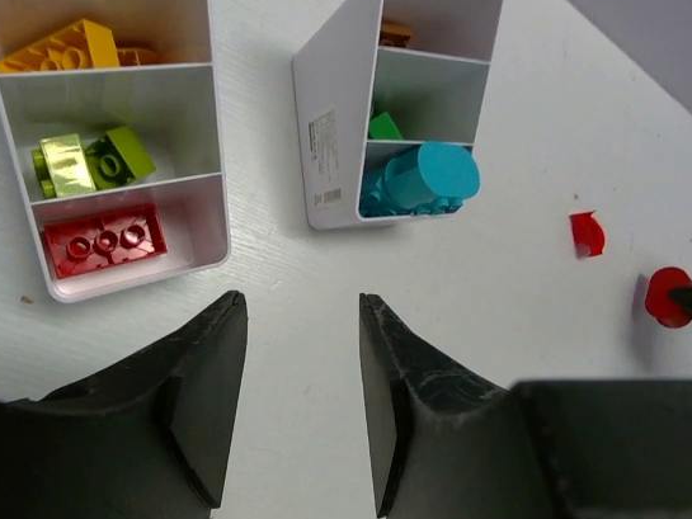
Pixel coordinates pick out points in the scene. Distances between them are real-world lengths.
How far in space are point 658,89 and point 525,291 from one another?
373 millimetres

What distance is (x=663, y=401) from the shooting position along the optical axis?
3.5 cm

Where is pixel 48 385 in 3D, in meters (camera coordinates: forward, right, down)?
(0.292, -0.180, 0.076)

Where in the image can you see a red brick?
[106, 241]

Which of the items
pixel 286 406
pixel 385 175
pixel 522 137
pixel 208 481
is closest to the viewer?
pixel 208 481

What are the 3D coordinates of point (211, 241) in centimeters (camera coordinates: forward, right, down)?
(30.1, -8.2, -1.1)

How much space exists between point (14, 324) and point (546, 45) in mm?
564

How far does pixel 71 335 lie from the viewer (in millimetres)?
299

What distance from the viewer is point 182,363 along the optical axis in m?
0.089

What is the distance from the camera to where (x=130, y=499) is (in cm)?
6.4

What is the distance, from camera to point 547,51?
549 millimetres

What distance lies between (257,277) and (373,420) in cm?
26.3

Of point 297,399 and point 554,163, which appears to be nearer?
point 297,399

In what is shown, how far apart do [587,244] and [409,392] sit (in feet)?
1.761

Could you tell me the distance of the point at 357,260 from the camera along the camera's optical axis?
0.409 meters

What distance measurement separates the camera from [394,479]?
0.079 metres

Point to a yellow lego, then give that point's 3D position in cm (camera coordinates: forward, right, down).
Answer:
[61, 48], at (25.2, -15.1, -11.2)

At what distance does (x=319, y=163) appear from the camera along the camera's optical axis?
360mm

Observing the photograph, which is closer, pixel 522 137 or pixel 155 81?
pixel 155 81
